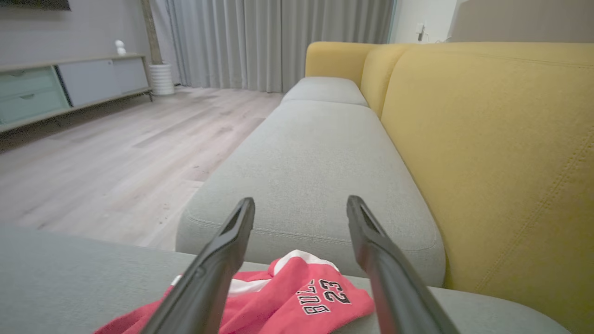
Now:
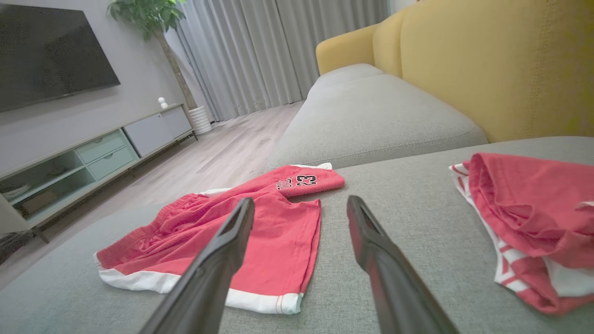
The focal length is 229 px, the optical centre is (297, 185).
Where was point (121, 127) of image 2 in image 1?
[55, 64]
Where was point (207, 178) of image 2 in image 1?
[143, 157]
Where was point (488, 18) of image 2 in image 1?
[493, 124]
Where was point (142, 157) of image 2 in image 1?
[74, 106]
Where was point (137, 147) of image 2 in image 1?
[69, 94]
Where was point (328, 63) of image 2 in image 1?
[316, 66]
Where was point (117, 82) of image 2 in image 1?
[66, 8]
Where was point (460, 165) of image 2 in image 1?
out of view
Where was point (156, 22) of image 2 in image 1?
out of view
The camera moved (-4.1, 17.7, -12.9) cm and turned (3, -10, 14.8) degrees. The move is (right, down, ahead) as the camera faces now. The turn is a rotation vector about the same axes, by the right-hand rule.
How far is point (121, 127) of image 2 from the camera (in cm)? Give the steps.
In image 1: (55, 64)
Lens distortion: too large to triangulate
Estimated depth ≈ 201.0 cm
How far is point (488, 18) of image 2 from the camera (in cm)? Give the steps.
In image 1: (493, 124)
Lens distortion: too large to triangulate
Estimated depth ≈ 46.0 cm
